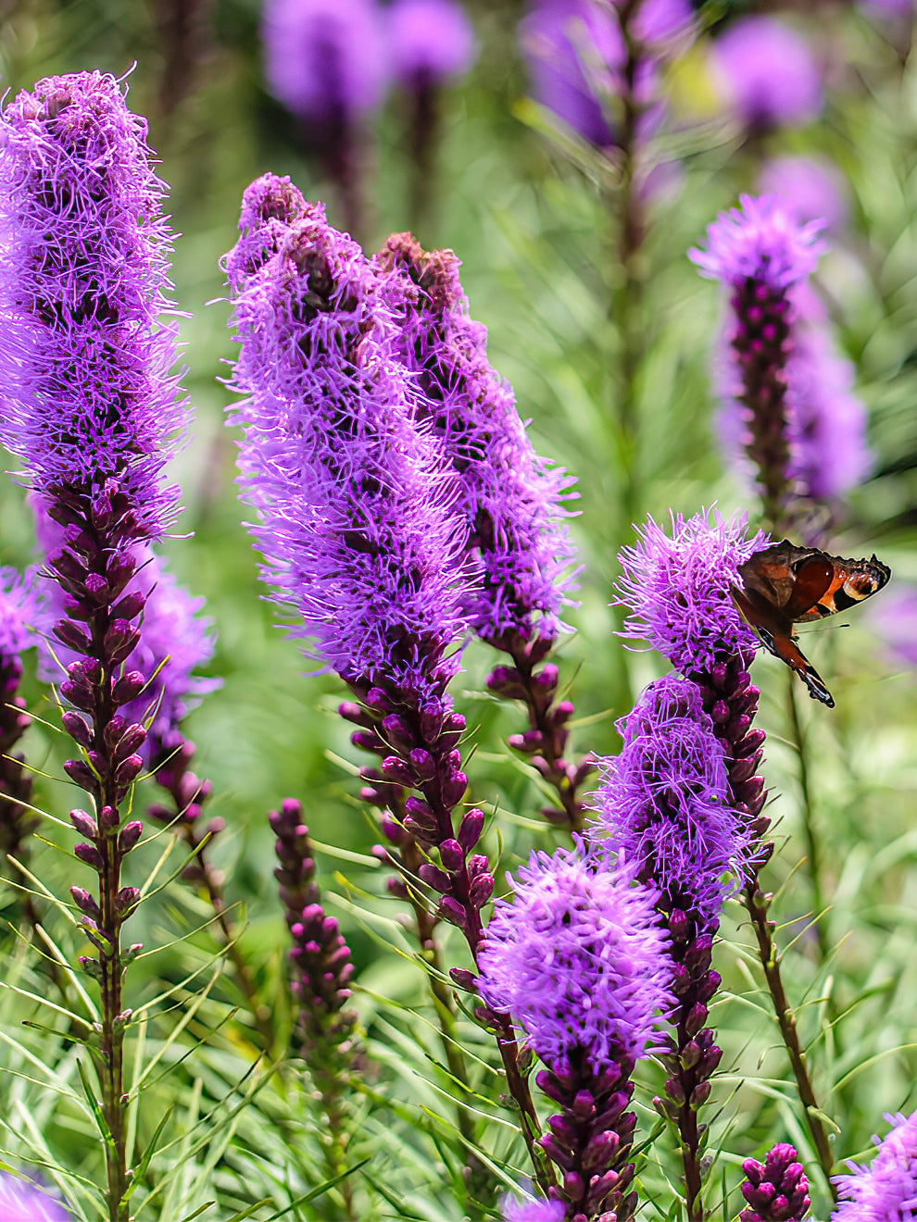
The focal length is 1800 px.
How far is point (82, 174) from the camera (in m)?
0.359
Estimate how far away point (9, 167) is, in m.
0.362
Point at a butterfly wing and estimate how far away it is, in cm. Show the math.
Pixel: (782, 642)
Opposite edges: (736, 589), (833, 706)
Size in the image = sqrt((833 - 736)^2 + (706 - 589)^2) = 152 px
Physical size: about 3.0 cm
Depth = focal length * physical size / size in the image = 1800 * 3.0 / 152 = 35.5 cm
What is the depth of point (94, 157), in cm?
35.9
